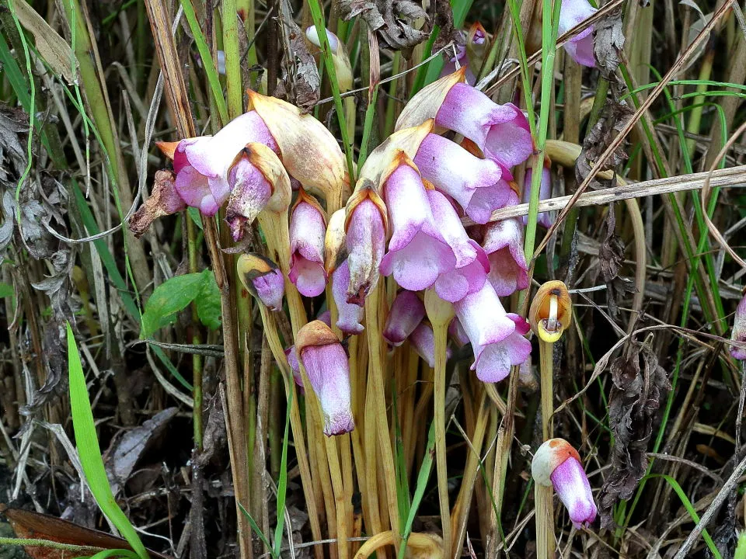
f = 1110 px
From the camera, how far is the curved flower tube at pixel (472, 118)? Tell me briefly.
Maybe 31.1 centimeters.
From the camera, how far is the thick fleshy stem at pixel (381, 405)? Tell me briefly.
Maybe 32.0 centimeters.
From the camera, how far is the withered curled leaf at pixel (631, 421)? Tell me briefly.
Maybe 32.5 centimeters.
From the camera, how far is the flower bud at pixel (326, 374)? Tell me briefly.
Maybe 30.6 centimeters.
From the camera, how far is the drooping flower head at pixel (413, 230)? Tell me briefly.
Maybe 28.3 centimeters.
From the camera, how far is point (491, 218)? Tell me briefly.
Maybe 31.9 centimeters.
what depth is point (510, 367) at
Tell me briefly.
It's about 31.5 centimeters away.
